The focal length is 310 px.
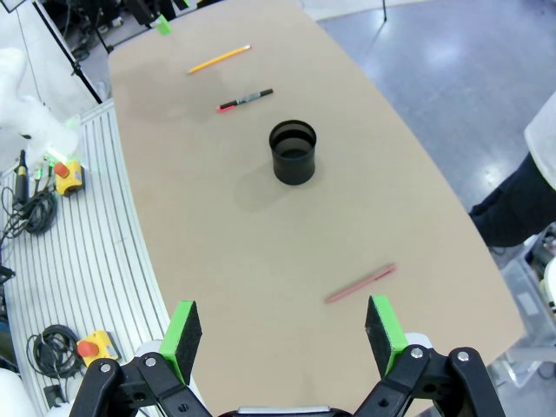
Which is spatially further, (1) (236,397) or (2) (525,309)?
(2) (525,309)

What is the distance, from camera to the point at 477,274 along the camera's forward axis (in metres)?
0.512

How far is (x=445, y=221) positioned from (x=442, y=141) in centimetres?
138.9

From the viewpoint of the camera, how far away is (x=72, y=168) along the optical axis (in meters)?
0.777

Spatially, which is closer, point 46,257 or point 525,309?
point 46,257

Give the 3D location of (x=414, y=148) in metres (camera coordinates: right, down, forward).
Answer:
(0.288, -0.142, 0.614)

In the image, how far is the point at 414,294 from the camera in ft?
1.684

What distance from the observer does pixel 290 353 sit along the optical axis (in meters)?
0.497

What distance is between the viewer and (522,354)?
1168 mm

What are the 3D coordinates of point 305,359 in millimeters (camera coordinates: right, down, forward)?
(45, 240, 491)

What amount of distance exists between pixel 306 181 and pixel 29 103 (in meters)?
0.778

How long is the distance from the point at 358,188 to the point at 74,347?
76.9 cm

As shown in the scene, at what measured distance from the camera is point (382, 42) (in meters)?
2.017

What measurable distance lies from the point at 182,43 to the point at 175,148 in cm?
37.5

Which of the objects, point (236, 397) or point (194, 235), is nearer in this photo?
point (236, 397)

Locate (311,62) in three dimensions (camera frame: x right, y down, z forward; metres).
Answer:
(0.082, -0.378, 0.719)

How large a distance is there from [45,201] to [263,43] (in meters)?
0.803

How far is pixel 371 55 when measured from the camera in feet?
6.466

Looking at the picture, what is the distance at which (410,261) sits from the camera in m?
0.534

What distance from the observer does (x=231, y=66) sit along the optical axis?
735 mm

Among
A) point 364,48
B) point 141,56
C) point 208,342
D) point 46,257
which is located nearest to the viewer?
point 208,342

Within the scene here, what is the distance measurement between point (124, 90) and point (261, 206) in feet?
1.726

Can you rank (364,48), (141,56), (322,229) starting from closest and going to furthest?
(322,229)
(141,56)
(364,48)
